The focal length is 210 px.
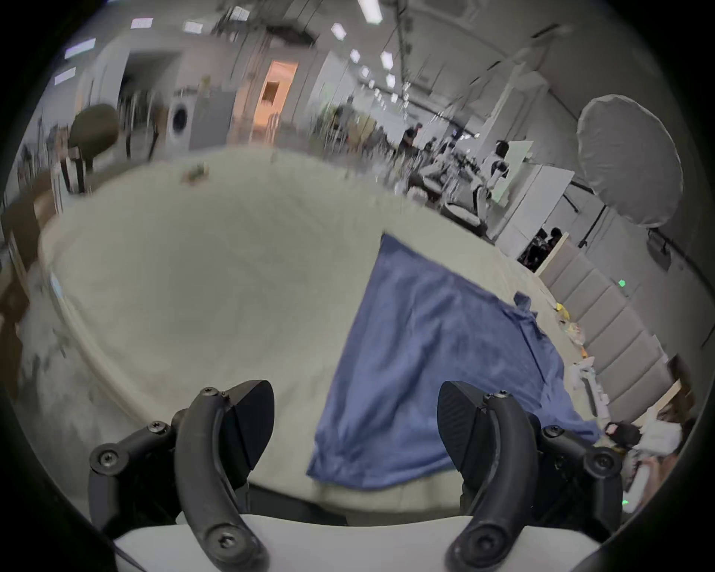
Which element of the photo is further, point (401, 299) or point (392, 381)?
point (401, 299)

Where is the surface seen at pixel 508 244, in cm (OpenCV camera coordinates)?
(238.5, -67.7, 276.3)

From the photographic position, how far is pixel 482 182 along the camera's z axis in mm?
2356

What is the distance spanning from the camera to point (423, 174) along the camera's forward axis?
141.82 inches

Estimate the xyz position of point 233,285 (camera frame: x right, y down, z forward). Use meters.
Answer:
(-0.171, -0.003, 0.260)

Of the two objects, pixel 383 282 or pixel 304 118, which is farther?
pixel 304 118

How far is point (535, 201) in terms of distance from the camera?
228.2 cm

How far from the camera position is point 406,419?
0.216 m

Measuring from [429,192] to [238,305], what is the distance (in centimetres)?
406.1

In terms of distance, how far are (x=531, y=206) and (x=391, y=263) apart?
11.285 ft

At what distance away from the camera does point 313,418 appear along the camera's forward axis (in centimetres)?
18.5

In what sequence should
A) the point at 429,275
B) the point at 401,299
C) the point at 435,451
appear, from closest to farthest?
the point at 435,451, the point at 401,299, the point at 429,275

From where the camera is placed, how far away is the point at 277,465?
13.9 cm

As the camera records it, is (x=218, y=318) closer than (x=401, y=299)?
Yes

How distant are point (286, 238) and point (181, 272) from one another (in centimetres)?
19.7

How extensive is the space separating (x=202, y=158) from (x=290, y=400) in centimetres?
86.9

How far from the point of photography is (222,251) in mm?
292

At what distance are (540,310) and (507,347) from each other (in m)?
0.519

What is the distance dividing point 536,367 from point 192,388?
2.163 ft

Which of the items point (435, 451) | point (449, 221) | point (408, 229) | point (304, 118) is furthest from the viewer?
point (304, 118)

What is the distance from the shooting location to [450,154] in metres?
3.099

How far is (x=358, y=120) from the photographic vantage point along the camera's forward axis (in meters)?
5.156

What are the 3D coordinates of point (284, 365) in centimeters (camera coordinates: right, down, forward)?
(-8.0, 8.7, 21.4)
